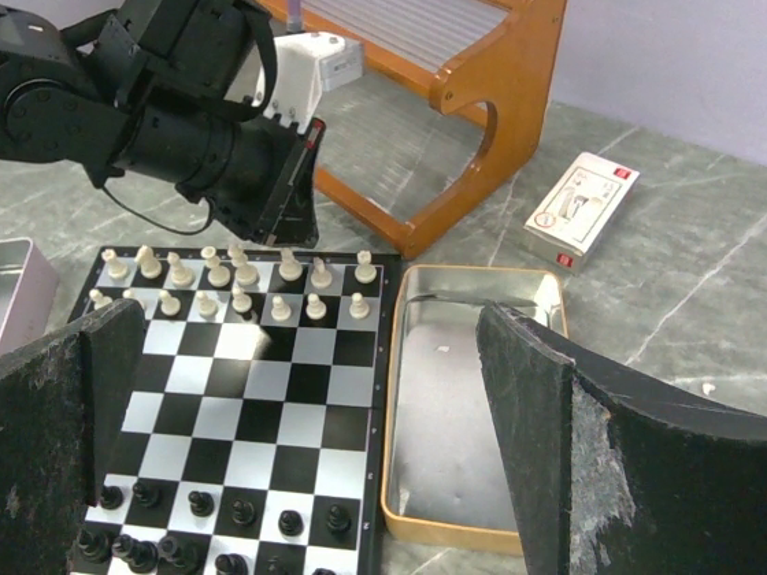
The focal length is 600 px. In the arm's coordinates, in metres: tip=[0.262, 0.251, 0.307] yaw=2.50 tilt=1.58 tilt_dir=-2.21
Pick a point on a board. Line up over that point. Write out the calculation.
Board: pixel (254, 425)
Going straight down, the gripper lands at: (372, 574)
Gap right in the image ≈ -0.082 m
Gap up in the image ≈ 0.098 m
Image right, in the arm's axes = (cos(yaw), sin(yaw)) = (cos(2.50), sin(2.50)) = (-0.801, 0.598)
Image up, in the arm's axes = (-sin(yaw), cos(yaw)) = (-0.598, -0.801)
Move = gap right * image right + gap up * image up = -0.082 * (-0.801, 0.598) + 0.098 * (-0.598, -0.801) = (0.007, -0.128) m
Target = tip + move = (0.262, 0.251) + (0.007, -0.128) = (0.269, 0.123) m
Length of the move = sqrt(0.007^2 + (-0.128)^2) = 0.128 m
Lined up before moving (within 0.02 m)? 0.128 >= 0.02, so no
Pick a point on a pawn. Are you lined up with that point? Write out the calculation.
Pawn: pixel (169, 301)
Going straight down, the gripper lands at: (372, 574)
Gap right in the image ≈ -0.162 m
Gap up in the image ≈ 0.205 m
Image right, in the arm's axes = (cos(yaw), sin(yaw)) = (cos(2.50), sin(2.50)) = (-0.801, 0.598)
Image up, in the arm's axes = (-sin(yaw), cos(yaw)) = (-0.598, -0.801)
Move = gap right * image right + gap up * image up = -0.162 * (-0.801, 0.598) + 0.205 * (-0.598, -0.801) = (0.007, -0.261) m
Target = tip + move = (0.262, 0.251) + (0.007, -0.261) = (0.269, -0.010) m
Length of the move = sqrt(0.007^2 + (-0.261)^2) = 0.261 m
Lined up (within 0.02 m)? 0.261 >= 0.02, so no
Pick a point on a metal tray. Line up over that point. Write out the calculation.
Metal tray: pixel (447, 507)
Going straight down, the gripper lands at: (372, 574)
Gap right in the image ≈ 0.050 m
Gap up in the image ≈ 0.041 m
Image right, in the arm's axes = (cos(yaw), sin(yaw)) = (cos(2.50), sin(2.50)) = (-0.801, 0.598)
Image up, in the arm's axes = (-sin(yaw), cos(yaw)) = (-0.598, -0.801)
Move = gap right * image right + gap up * image up = 0.050 * (-0.801, 0.598) + 0.041 * (-0.598, -0.801) = (-0.065, -0.003) m
Target = tip + move = (0.262, 0.251) + (-0.065, -0.003) = (0.197, 0.248) m
Length of the move = sqrt((-0.065)^2 + (-0.003)^2) = 0.065 m
Lined up before moving (within 0.02 m)? 0.065 >= 0.02, so no
